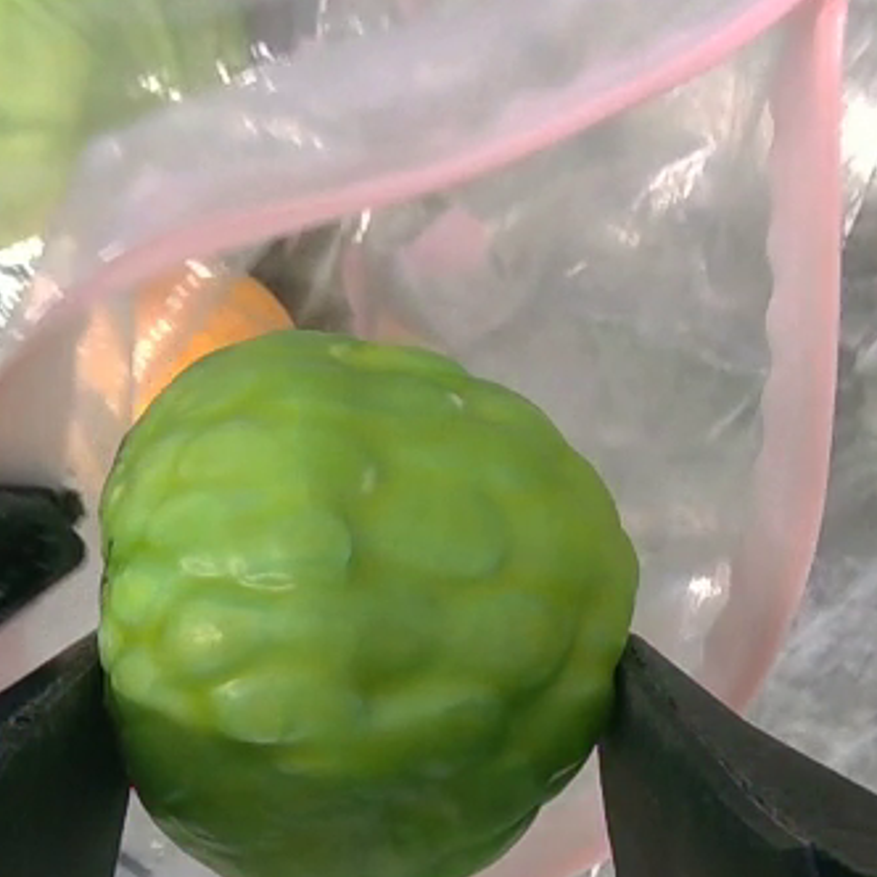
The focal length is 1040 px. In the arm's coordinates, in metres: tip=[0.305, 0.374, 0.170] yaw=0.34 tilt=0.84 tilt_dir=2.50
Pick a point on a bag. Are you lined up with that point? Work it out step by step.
Bag: pixel (637, 154)
Going straight down, the gripper lands at: (366, 654)
Error right in the picture ≈ -0.019 m, ignoring height (the point only appears right of the landing spot because of the viewpoint)
Error up in the picture ≈ 0.087 m
Picture right, in the arm's axes = (cos(yaw), sin(yaw)) = (cos(0.34), sin(0.34)) = (0.943, 0.333)
Picture up, in the arm's axes = (-sin(yaw), cos(yaw)) = (-0.333, 0.943)
Move = error right × picture right + error up × picture up = -0.019 × (0.943, 0.333) + 0.087 × (-0.333, 0.943) = (-0.047, 0.076) m
New position = tip + move = (0.305, 0.374) + (-0.047, 0.076) = (0.258, 0.450) m
Distance to move = √((-0.047)² + 0.076²) = 0.089 m
Lined up (within 0.02 m)? 0.089 ≥ 0.02, so no
